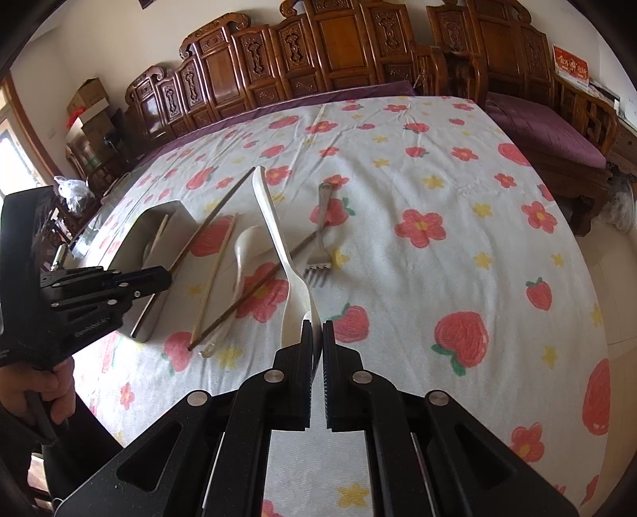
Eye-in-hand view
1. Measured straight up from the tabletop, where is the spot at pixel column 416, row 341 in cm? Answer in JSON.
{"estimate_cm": 0.0}
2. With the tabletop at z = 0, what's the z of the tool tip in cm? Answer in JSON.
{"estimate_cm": 7.0}
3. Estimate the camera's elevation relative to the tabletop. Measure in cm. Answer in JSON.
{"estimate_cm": 19.3}
